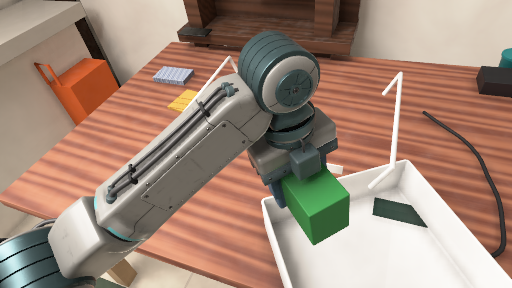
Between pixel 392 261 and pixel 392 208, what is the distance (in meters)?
0.134

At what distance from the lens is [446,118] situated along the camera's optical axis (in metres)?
0.966

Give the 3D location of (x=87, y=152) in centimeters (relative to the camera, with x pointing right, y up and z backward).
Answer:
(-55.8, -2.8, -102.7)

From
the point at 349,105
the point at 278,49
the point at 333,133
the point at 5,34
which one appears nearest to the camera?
the point at 278,49

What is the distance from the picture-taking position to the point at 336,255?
2.247ft

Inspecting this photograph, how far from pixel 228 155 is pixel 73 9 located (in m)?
1.920

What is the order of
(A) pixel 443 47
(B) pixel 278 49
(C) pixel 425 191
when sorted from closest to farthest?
(B) pixel 278 49
(C) pixel 425 191
(A) pixel 443 47

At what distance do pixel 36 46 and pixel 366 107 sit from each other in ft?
5.694

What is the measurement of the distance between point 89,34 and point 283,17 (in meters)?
1.649

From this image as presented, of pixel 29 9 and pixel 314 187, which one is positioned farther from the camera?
pixel 29 9

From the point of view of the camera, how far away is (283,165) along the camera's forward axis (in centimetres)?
38.9

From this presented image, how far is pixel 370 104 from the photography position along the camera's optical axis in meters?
1.052

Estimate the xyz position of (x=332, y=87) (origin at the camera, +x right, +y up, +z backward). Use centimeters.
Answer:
(28.2, 20.8, -114.5)

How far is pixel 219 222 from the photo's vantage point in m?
0.783

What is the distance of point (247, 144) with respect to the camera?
33.8 cm

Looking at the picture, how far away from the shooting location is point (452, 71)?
1.138 m

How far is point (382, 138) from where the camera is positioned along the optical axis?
0.933 metres

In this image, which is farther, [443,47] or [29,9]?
[29,9]

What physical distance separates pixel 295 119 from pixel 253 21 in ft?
3.970

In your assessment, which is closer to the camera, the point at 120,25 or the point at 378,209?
the point at 378,209

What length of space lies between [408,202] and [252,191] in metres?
0.391

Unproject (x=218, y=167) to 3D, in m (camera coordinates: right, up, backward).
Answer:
(-0.041, -0.026, -0.341)

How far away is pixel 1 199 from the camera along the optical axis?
91.7cm
